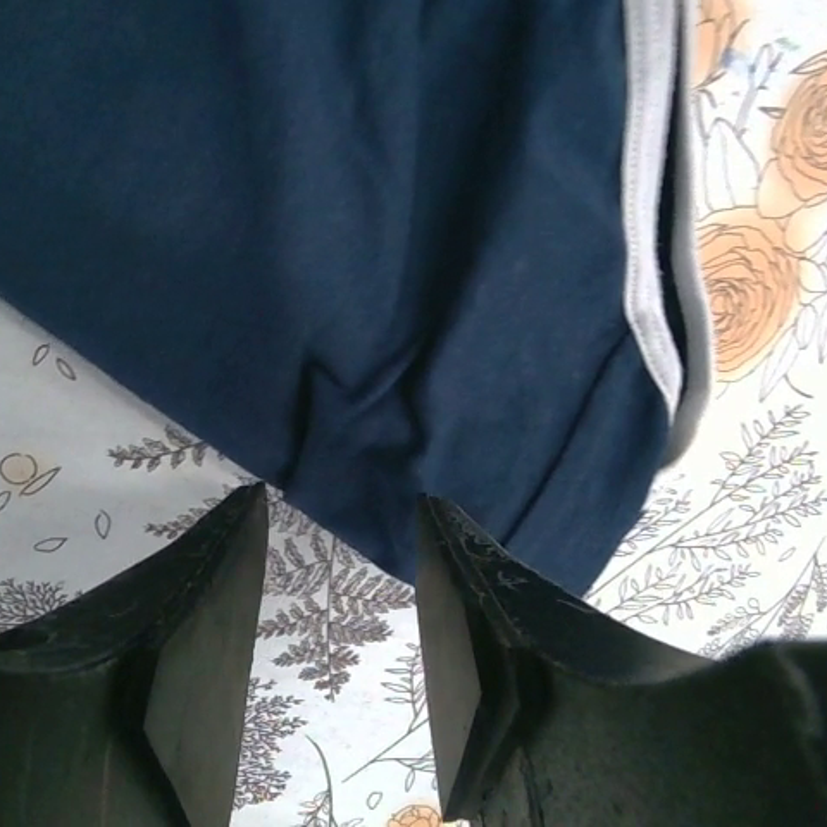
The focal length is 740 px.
**Question:** What is the depth gap between the gripper fingertips and the underwear, along the approach direction only? Use centimetres.
**Answer:** 3.2 cm

